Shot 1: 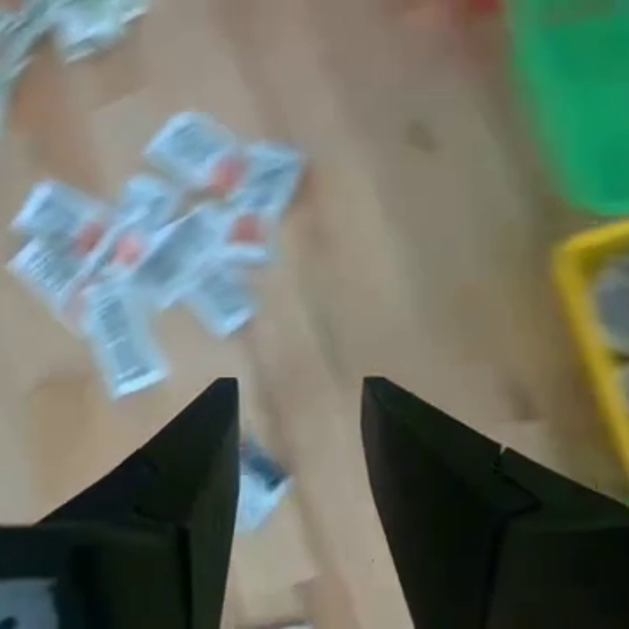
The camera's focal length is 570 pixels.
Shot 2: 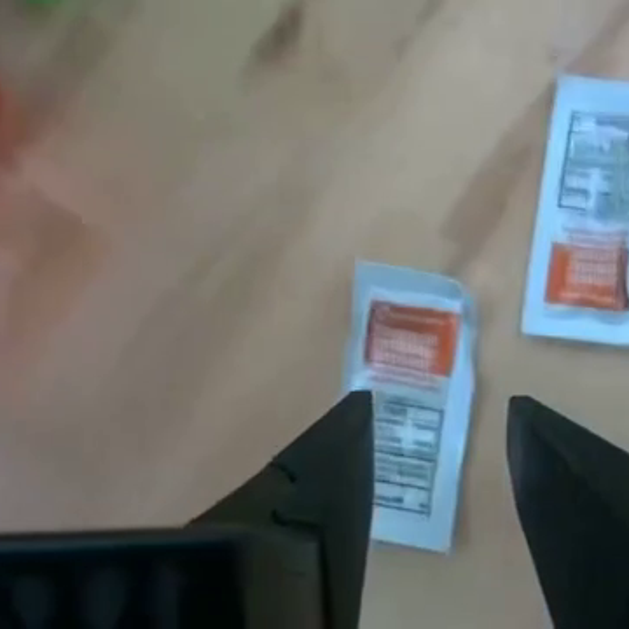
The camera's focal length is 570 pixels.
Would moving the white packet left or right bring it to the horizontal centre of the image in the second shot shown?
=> left
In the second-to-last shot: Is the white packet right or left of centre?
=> left
